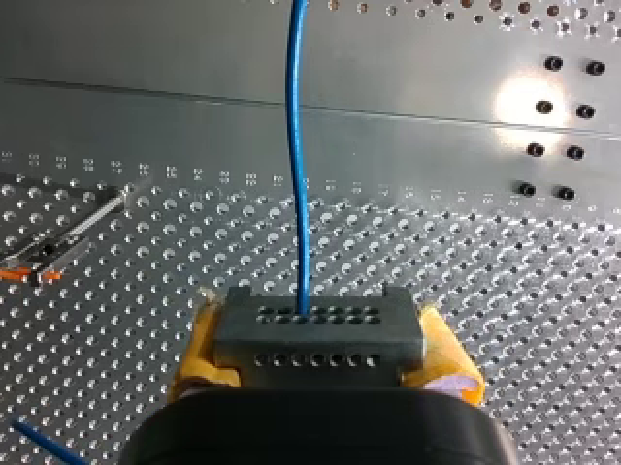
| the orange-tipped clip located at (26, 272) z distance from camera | 29.1cm |
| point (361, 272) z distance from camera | 46.0cm |
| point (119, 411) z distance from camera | 49.4cm |
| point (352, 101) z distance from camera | 42.3cm |
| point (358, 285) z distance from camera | 46.5cm |
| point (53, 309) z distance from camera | 46.7cm |
